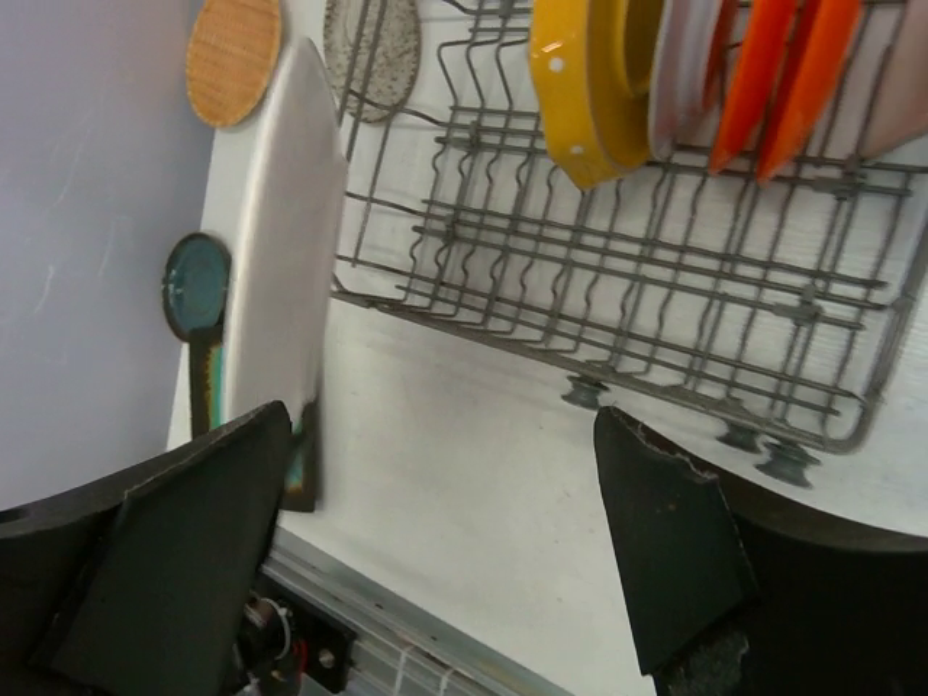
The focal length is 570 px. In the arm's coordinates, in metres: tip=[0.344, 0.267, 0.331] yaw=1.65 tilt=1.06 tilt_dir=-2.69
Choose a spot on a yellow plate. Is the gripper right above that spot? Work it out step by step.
Yellow plate: pixel (587, 71)
Going straight down, the gripper lands at: (692, 403)
Offset right in the image ≈ -0.013 m
Offset up in the image ≈ 0.170 m
Image right, in the arm's axes = (cos(yaw), sin(yaw)) = (cos(1.65), sin(1.65)) = (-0.079, 0.997)
Image up, in the arm's axes = (-sin(yaw), cos(yaw)) = (-0.997, -0.079)
Move = offset right × image right + offset up × image up = -0.013 × (-0.079, 0.997) + 0.170 × (-0.997, -0.079) = (-0.168, -0.026) m
New position = tip + move = (0.344, 0.267) + (-0.168, -0.026) = (0.176, 0.241) m
Distance to move = √((-0.168)² + (-0.026)²) = 0.170 m
Lined up (within 0.02 m)? 0.170 ≥ 0.02, so no
